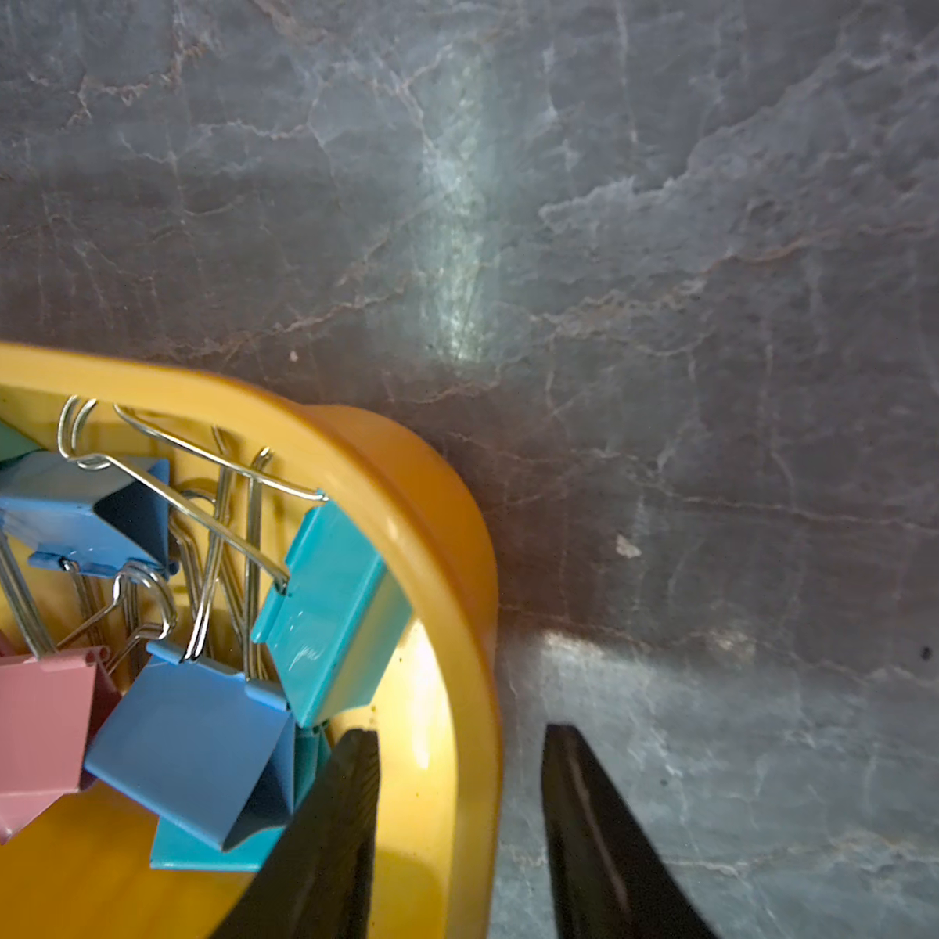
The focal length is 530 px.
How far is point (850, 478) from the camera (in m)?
0.110
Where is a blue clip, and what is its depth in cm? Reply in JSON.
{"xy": [329, 627], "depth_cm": 11.5}
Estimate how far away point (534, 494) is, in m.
0.128
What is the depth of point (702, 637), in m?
0.123
